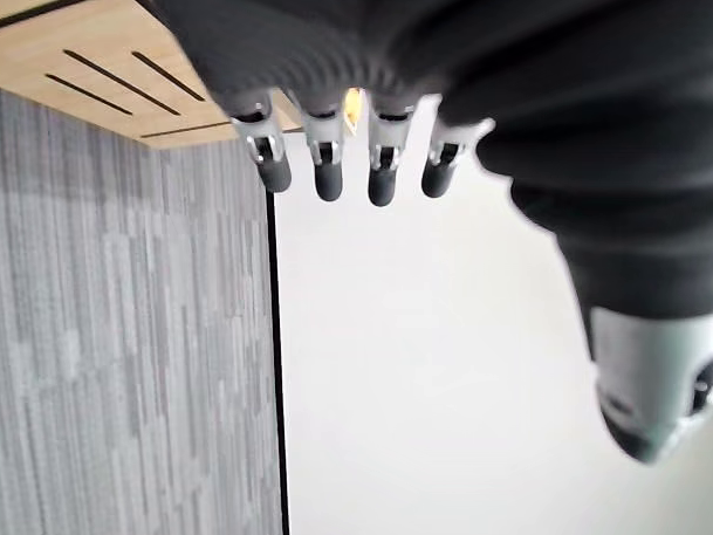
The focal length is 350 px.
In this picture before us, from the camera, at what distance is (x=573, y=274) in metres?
0.07

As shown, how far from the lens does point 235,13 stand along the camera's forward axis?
0.05m

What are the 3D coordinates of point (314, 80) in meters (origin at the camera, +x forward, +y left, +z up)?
(0.067, 0.008, 0.034)

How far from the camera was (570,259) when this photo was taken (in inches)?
2.57

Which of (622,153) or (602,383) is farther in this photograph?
(602,383)

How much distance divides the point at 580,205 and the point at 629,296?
0.02m

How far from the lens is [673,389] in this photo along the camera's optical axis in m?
0.06

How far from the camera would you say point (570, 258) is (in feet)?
0.21

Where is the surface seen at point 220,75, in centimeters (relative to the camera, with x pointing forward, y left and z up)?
(6.7, 2.5, 3.5)

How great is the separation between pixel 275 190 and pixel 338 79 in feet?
0.28

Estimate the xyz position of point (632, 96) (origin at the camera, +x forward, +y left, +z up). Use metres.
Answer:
(0.042, -0.033, 0.020)

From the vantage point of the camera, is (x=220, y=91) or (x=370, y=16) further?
(x=220, y=91)

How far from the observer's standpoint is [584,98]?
0.04 m

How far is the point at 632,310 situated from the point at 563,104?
0.04 m

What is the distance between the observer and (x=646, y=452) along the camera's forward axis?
0.255 ft

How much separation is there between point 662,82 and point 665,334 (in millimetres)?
42

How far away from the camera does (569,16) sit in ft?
0.13

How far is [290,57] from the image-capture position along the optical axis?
6.0 centimetres

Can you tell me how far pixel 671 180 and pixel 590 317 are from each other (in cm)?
3.4

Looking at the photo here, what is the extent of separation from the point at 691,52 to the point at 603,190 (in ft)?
0.06

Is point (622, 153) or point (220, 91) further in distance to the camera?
point (220, 91)
